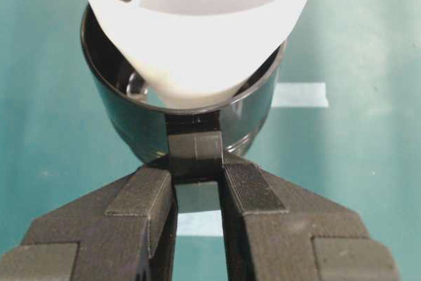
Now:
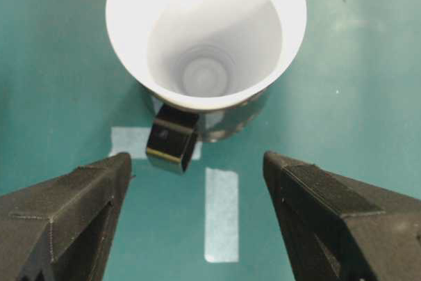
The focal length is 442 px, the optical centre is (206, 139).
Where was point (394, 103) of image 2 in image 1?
out of view
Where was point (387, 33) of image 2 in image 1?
[415, 118]
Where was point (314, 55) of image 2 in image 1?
[350, 138]
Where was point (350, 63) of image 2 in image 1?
[383, 146]
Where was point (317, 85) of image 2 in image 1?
[353, 166]
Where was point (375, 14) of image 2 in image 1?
[404, 101]
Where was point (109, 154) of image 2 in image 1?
hidden
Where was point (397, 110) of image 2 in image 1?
out of view
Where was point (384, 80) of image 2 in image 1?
[414, 161]
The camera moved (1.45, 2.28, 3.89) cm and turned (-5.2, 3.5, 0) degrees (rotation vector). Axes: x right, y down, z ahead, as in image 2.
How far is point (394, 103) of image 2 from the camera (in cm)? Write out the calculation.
In image 1: out of view, so can't triangulate
Depth by eye ≈ 25.8 cm
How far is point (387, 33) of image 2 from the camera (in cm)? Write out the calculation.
In image 1: (415, 118)
Lens distortion: small
Corrected for the turn = (415, 118) rotated by (5.2, -3.5, 0) degrees = (384, 79)
Parallax in y = 79 - 33 = 46 px
Pixels from centre = 79 - 139 = -60 px
Depth = (focal length · move down - pixels from centre · move ahead) / parallax = (442 · 2.28 - (-60) · 3.89) / 46 = (1007.76 - (-233.4)) / 46 = 1241.16 / 46 = 27.0 cm
